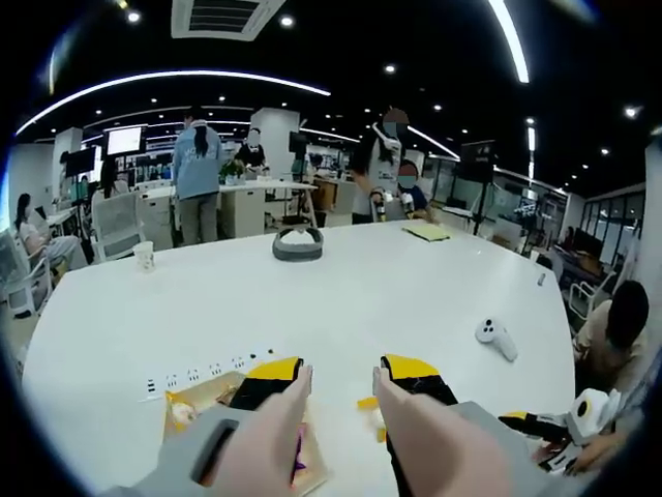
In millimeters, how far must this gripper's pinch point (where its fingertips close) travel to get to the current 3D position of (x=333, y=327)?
318

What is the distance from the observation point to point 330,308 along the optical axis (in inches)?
19.27

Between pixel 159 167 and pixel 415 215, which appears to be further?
pixel 159 167

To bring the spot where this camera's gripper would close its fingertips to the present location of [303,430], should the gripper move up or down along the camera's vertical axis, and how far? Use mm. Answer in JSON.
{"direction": "down", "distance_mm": 162}

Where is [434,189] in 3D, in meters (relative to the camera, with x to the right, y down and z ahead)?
(2.675, -1.805, 5.411)

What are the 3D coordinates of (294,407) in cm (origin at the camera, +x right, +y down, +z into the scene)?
(-1.7, 5.8, 6.8)

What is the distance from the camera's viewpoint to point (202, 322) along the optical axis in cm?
37.0

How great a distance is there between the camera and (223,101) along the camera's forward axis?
3.708 metres

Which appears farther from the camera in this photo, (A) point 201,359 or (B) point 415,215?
(B) point 415,215

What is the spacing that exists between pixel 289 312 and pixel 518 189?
6.102m

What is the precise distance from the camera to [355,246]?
34.66 inches

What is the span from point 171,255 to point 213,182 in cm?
123.7

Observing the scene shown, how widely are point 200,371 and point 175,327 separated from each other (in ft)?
0.434

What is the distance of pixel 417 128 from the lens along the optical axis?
4.644 metres

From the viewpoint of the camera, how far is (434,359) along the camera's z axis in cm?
35.9

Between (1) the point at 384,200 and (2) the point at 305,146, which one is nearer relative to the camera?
(1) the point at 384,200

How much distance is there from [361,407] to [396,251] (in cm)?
72.0

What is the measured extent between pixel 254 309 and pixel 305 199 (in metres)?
3.439

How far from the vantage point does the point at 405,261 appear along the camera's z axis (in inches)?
31.54

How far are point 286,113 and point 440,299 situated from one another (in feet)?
18.957

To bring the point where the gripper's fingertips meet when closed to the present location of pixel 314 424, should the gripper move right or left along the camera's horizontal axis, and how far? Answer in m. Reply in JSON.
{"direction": "left", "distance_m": 0.028}

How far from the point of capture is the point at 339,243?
0.890 meters

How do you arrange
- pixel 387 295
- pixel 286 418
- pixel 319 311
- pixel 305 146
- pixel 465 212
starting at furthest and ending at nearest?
pixel 305 146 > pixel 465 212 > pixel 387 295 > pixel 319 311 > pixel 286 418

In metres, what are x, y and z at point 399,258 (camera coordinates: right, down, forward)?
(0.241, 0.010, 0.827)

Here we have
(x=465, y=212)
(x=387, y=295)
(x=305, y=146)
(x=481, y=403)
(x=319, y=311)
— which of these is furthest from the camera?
(x=305, y=146)

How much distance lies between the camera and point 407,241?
103.8 cm

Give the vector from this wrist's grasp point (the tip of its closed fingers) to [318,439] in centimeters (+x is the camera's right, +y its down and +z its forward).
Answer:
(-2.3, 18.7, 8.4)
